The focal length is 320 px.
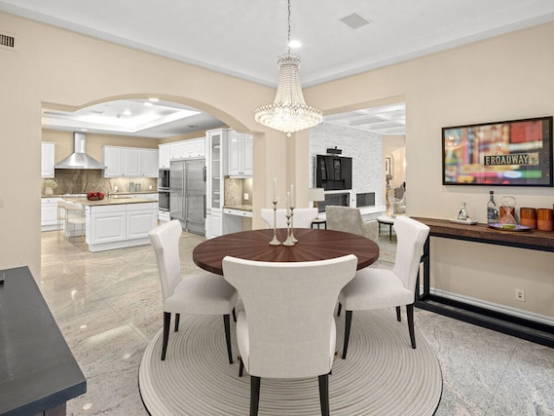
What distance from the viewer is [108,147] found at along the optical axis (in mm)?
9023

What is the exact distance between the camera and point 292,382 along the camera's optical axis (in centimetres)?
204

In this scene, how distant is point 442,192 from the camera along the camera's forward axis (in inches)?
133

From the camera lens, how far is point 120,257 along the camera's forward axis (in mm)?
5512

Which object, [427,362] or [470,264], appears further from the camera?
[470,264]

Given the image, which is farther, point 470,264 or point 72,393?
point 470,264

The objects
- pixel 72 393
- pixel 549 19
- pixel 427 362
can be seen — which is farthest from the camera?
pixel 549 19

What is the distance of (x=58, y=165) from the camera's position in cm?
807

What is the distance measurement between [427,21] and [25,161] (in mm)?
3968

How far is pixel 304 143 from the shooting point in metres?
5.01

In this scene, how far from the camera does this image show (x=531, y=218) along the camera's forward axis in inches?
107

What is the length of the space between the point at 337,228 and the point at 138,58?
3.25 meters

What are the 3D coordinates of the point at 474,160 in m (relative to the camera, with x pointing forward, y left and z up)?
(3.09, -1.99, 0.48)

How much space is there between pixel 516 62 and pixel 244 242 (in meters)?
2.99

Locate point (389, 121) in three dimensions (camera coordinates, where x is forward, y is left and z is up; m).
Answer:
(7.17, -2.61, 2.00)

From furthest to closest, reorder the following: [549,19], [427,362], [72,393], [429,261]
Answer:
[429,261] > [549,19] > [427,362] > [72,393]

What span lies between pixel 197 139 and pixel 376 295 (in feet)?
20.3

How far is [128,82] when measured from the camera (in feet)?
11.5

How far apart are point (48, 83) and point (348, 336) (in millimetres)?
3455

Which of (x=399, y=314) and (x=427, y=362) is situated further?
(x=399, y=314)

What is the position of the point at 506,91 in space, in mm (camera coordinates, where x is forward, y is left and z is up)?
(2898, -2180, 1107)

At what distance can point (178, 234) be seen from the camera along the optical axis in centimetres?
271

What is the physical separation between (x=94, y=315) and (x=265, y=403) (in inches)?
85.8
